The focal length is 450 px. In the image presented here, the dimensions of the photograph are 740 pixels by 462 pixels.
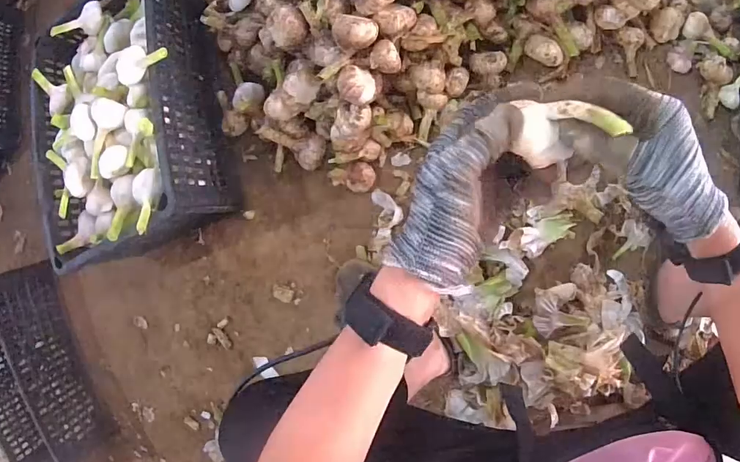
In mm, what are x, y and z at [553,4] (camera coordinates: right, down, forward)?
(250, -344, 566)

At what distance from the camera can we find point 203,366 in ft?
2.728

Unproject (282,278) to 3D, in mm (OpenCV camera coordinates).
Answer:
(-157, 81, 789)

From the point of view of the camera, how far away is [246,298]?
805 mm

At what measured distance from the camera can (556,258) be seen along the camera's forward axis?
69.2 cm

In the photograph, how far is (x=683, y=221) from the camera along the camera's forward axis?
23.7 cm

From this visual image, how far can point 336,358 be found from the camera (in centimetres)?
27.8

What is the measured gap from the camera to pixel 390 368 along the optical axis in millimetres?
290

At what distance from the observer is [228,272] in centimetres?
81.1

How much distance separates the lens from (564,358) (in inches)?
24.63

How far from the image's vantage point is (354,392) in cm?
27.7

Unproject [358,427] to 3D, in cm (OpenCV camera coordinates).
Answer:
(-1.3, 13.0, 28.3)
